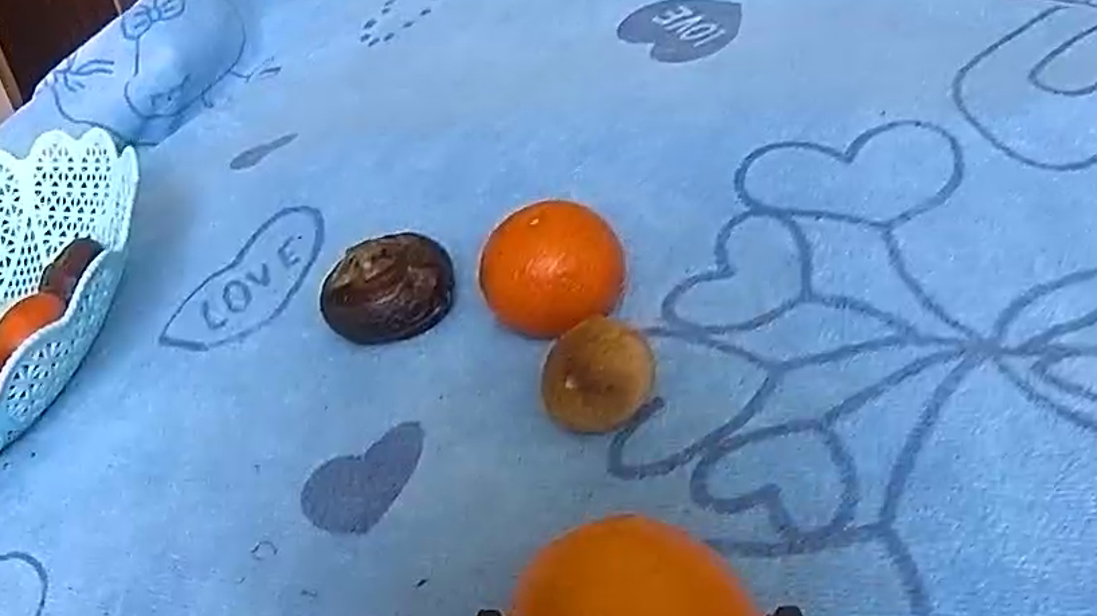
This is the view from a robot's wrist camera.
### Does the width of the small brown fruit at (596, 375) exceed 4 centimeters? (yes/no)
no

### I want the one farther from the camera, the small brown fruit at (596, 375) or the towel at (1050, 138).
The farther one is the towel.

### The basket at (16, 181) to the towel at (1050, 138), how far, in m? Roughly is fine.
The distance is about 0.46 meters.

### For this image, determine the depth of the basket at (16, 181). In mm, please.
About 314 millimeters.

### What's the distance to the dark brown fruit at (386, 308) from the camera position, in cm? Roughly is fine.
23 centimeters.

